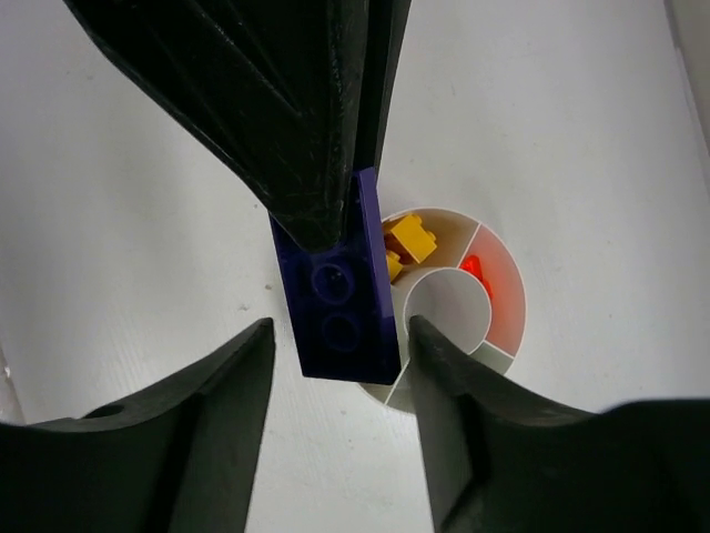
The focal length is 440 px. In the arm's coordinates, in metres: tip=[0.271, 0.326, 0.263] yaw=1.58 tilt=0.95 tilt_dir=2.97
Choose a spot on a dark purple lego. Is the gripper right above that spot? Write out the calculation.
Dark purple lego: pixel (338, 299)
Where the gripper would land: (342, 326)
Gap right in the picture ≈ -0.006 m
Gap up in the picture ≈ 0.009 m
Picture right, in the arm's axes = (cos(yaw), sin(yaw)) = (cos(1.58), sin(1.58)) = (-0.009, 1.000)
Picture up, in the arm's axes = (-sin(yaw), cos(yaw)) = (-1.000, -0.009)
Move = gap right * picture right + gap up * picture up = -0.006 * (-0.009, 1.000) + 0.009 * (-1.000, -0.009) = (-0.009, -0.006) m
Goal = tip + move = (0.271, 0.326) + (-0.009, -0.006) = (0.262, 0.320) m
Distance to move = sqrt((-0.009)^2 + (-0.006)^2) = 0.011 m
Lined up (within 0.02 m)? 0.011 < 0.02, so yes
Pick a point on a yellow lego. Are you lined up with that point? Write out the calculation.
Yellow lego: pixel (407, 239)
Where the gripper would land: (342, 326)
Gap right in the picture ≈ 0.076 m
Gap up in the picture ≈ 0.048 m
Picture right, in the arm's axes = (cos(yaw), sin(yaw)) = (cos(1.58), sin(1.58)) = (-0.009, 1.000)
Picture up, in the arm's axes = (-sin(yaw), cos(yaw)) = (-1.000, -0.009)
Move = gap right * picture right + gap up * picture up = 0.076 * (-0.009, 1.000) + 0.048 * (-1.000, -0.009) = (-0.049, 0.076) m
Goal = tip + move = (0.271, 0.326) + (-0.049, 0.076) = (0.222, 0.402) m
Distance to move = sqrt((-0.049)^2 + 0.076^2) = 0.090 m
Lined up (within 0.02 m)? 0.090 >= 0.02, so no
